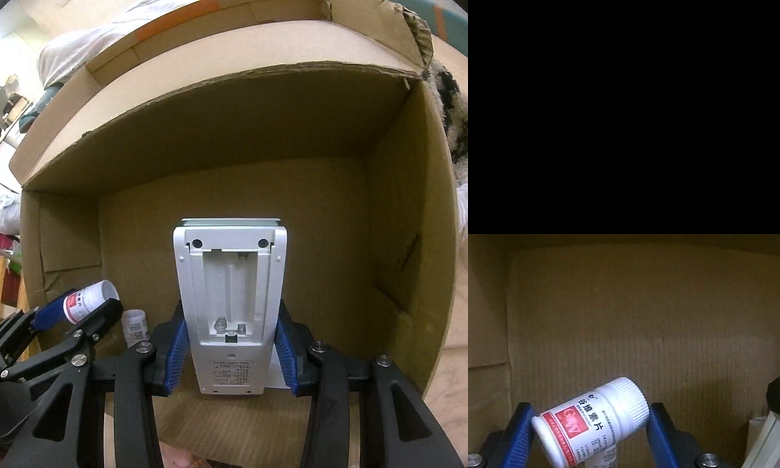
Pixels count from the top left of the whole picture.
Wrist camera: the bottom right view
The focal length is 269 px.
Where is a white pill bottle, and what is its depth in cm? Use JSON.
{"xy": [591, 426], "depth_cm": 10.1}
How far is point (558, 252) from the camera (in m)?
0.18
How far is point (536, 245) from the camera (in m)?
0.17
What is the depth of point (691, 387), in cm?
17.4
